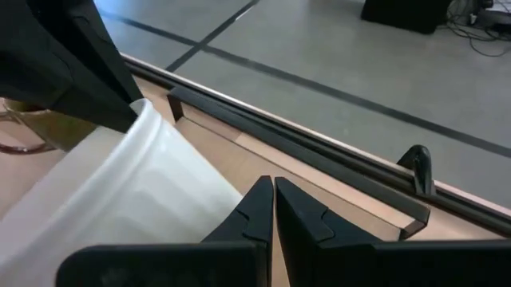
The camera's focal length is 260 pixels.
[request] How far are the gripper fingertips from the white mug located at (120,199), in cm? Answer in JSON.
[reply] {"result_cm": 6.1}
